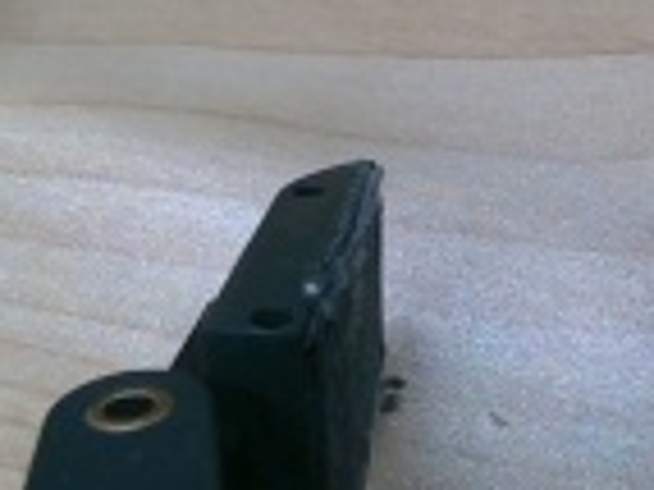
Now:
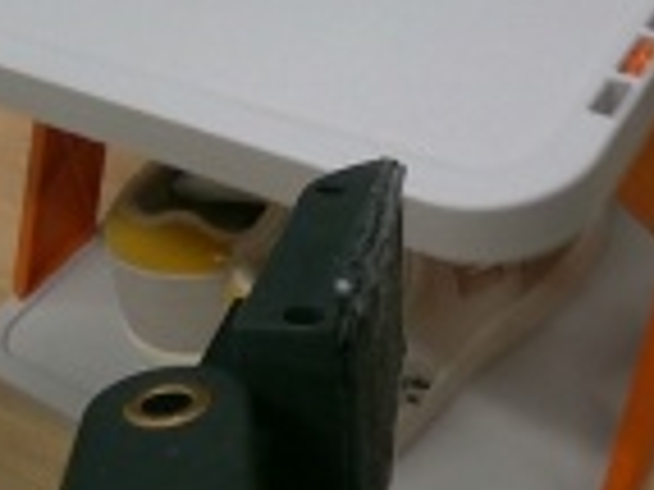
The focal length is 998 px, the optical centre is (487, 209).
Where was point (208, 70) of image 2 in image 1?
out of view
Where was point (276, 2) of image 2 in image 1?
out of view
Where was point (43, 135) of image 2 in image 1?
out of view
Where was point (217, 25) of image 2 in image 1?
out of view
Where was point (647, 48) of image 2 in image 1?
out of view
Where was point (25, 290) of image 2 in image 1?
out of view
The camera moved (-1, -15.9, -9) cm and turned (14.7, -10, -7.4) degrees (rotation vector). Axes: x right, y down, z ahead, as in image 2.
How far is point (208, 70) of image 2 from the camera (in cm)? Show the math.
Match in image 1: out of view, so can't triangulate
Depth: about 19.5 cm
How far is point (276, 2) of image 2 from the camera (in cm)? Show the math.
Match in image 1: out of view, so can't triangulate
Depth: about 21.2 cm
